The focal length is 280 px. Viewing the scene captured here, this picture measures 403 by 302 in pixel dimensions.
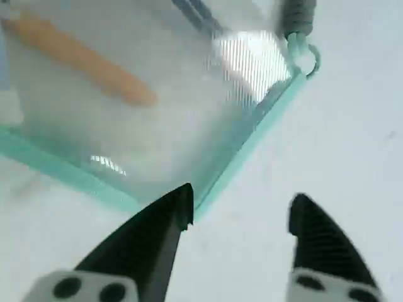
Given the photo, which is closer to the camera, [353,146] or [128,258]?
[128,258]

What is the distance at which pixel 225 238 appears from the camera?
0.689ft

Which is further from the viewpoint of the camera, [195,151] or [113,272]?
[195,151]

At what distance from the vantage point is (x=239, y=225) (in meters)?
0.21

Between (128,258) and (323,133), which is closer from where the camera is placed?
(128,258)

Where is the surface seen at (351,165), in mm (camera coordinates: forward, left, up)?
(270, -134, -14)

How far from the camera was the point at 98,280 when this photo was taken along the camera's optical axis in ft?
0.24

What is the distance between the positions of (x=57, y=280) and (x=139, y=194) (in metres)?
0.12

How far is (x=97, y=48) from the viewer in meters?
0.14

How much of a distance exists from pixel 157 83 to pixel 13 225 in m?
0.11

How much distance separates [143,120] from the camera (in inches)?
6.80

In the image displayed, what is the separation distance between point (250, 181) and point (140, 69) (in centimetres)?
10.7

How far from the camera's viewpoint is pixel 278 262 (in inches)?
10.14

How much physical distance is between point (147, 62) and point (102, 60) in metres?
0.02

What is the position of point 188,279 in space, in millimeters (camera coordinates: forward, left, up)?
(204, 15, -92)

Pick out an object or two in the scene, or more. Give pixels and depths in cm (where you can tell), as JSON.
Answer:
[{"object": "small mint ring", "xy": [309, 56]}, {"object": "orange pen", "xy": [82, 63], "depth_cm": 14.5}]

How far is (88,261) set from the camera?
0.271 feet

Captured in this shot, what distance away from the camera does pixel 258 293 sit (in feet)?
0.84
